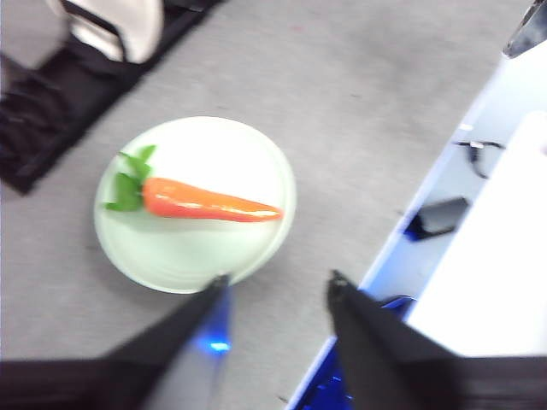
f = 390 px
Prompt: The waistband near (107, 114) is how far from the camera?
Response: I can't find the waistband in this picture.

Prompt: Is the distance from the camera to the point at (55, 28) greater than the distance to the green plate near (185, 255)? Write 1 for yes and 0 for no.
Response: 1

